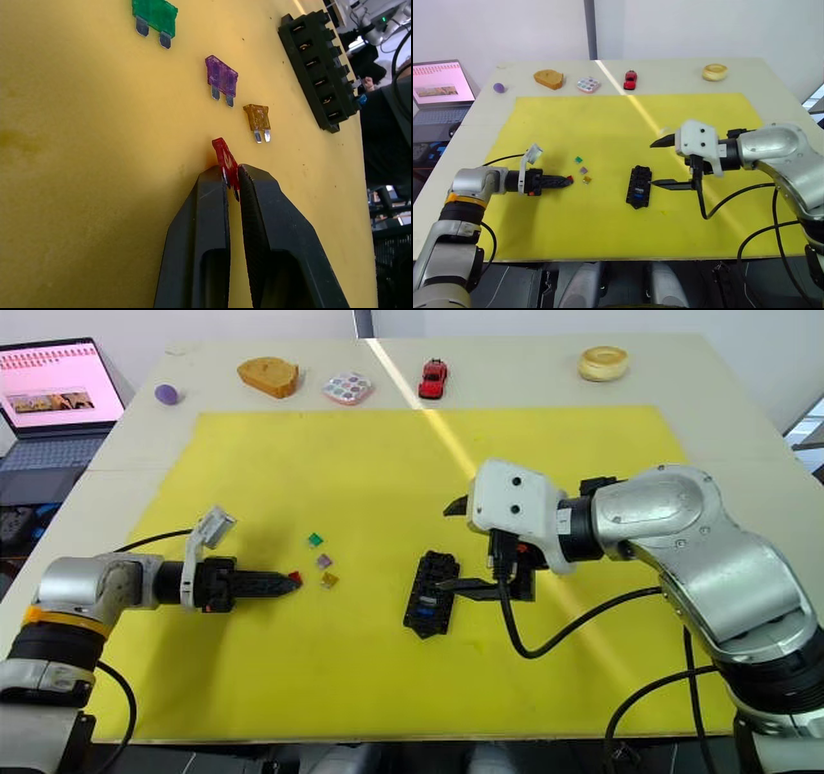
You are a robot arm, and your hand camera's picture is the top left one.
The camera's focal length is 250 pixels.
Operator: Need to know the nearer one: the red fuse at <225, 158> or the spot at <291, 115>. Tell me briefly.
Robot: The red fuse at <225, 158> is closer to the camera.
Operator: Need to know the nearer one: the spot at <239, 96> or the spot at <326, 185>. Tell me briefly.
Robot: The spot at <239, 96> is closer to the camera.
Operator: Need to know the nearer one: the spot at <346, 96> or the spot at <122, 93>. Tell me briefly.
Robot: The spot at <122, 93> is closer to the camera.
